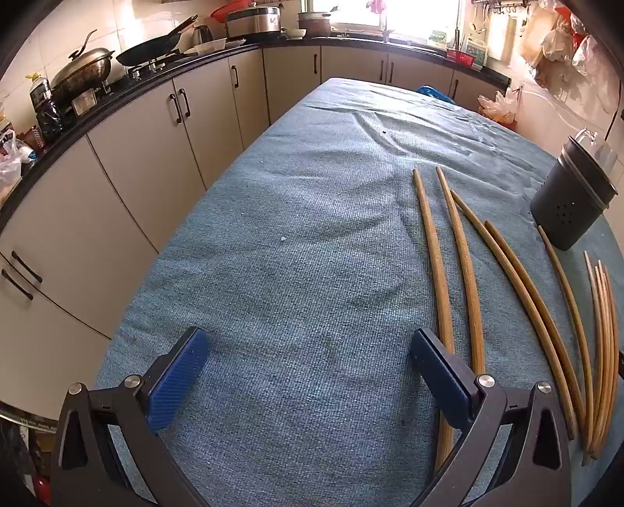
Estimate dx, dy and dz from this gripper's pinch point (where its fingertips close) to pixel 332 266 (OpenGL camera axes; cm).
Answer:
(1.3, 3.1, -0.5)

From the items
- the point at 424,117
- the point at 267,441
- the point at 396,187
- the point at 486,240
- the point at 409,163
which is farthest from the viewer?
the point at 424,117

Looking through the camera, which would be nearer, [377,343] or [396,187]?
[377,343]

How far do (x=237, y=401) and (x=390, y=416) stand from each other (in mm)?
70

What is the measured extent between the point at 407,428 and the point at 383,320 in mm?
58

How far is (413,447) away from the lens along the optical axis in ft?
0.25

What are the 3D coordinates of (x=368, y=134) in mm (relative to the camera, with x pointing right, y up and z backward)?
(65, 139, -234)

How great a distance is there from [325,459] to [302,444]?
0.042 ft

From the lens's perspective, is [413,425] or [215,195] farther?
[215,195]

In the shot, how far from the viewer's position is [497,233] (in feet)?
0.49

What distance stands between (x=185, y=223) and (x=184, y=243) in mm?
19

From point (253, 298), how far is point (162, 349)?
0.06 metres

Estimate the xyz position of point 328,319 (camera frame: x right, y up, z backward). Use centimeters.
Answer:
(0.9, -3.0, -11.7)

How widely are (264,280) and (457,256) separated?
126 millimetres

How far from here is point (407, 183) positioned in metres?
0.18

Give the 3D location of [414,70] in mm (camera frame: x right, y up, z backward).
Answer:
(561, 1024, -899)

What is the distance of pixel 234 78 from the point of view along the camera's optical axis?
0.91m

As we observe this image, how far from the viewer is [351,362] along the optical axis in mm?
104

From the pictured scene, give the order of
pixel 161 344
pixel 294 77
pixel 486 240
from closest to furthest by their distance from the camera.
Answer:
pixel 161 344 < pixel 486 240 < pixel 294 77

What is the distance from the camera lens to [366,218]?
0.16 m

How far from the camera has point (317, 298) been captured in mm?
124

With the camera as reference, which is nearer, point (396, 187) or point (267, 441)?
point (267, 441)

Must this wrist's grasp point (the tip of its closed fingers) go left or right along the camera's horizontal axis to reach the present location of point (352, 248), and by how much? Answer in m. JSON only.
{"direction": "right", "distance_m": 0.026}

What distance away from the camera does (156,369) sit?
7.2 centimetres

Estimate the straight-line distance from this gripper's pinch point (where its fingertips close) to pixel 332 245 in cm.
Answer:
4.7

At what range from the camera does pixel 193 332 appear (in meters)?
0.10

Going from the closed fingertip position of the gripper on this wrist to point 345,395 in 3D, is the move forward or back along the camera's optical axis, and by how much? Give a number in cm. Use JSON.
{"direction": "back", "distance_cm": 3.5}
